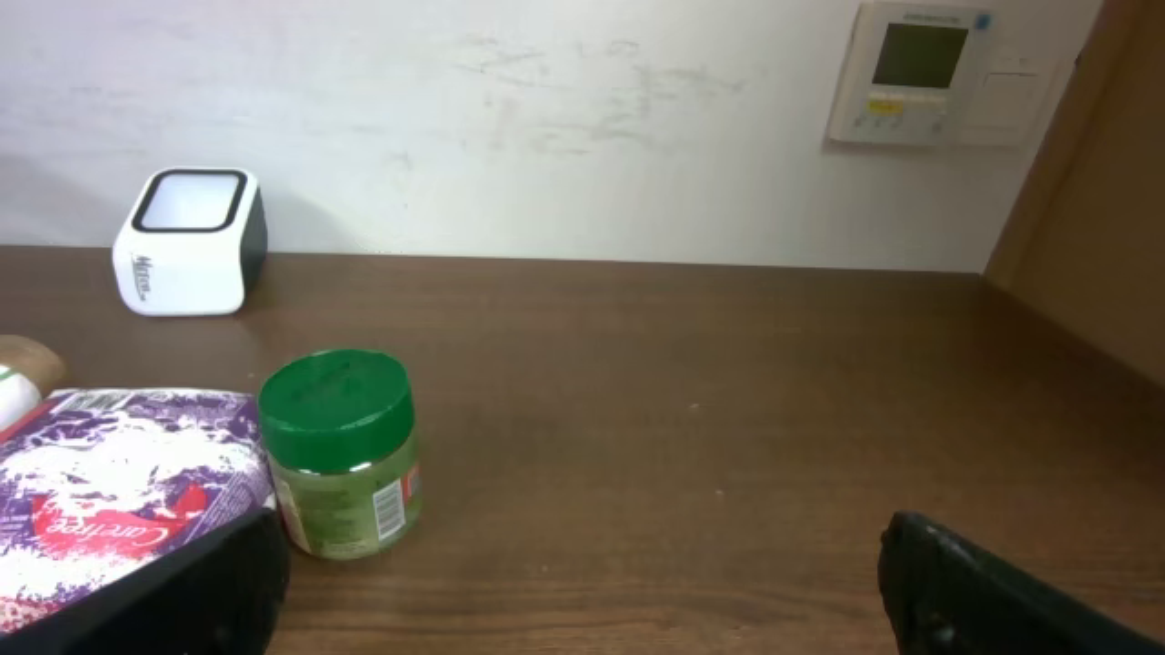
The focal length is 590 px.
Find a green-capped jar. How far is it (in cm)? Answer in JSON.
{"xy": [337, 419], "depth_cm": 25.4}
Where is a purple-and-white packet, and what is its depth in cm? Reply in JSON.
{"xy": [131, 464], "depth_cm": 24.9}
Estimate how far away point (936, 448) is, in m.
0.402
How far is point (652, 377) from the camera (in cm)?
45.1
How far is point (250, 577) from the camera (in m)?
0.085
